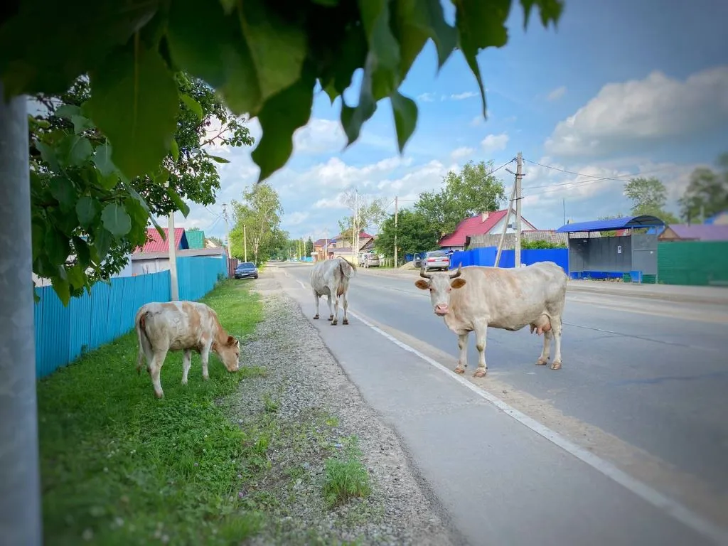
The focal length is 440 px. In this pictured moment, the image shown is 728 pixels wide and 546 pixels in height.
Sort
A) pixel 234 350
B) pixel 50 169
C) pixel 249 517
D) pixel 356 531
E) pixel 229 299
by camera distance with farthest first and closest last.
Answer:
pixel 229 299 > pixel 234 350 > pixel 356 531 > pixel 249 517 > pixel 50 169

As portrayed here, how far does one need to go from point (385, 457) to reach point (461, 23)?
3.75 m

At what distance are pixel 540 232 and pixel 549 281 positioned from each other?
35.6m

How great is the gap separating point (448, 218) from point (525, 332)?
40.5 m

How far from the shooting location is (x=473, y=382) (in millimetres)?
5953

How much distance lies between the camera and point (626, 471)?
8.30 ft

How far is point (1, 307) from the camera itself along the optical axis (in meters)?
0.66

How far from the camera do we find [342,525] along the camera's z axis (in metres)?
2.83

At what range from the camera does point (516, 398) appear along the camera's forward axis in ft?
17.2

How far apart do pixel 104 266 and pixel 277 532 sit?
4.06 metres

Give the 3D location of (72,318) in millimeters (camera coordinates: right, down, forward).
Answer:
(-5274, 818, 7953)

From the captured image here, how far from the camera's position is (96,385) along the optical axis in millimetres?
5145

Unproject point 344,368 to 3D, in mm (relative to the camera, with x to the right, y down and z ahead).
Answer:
(-316, 1544, 7090)

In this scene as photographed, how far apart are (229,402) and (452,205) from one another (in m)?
45.9

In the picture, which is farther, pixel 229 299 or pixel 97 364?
pixel 229 299

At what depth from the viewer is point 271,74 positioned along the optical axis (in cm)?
50

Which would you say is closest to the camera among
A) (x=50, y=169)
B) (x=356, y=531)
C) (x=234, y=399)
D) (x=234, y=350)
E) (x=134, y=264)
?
(x=50, y=169)

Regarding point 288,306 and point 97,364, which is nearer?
point 97,364

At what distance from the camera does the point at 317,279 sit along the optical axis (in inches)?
499

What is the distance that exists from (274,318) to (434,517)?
10631 millimetres

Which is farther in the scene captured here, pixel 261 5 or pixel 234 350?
pixel 234 350

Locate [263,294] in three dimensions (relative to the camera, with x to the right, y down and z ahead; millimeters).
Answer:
(-4894, 1055, 21359)

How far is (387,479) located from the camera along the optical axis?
3461mm
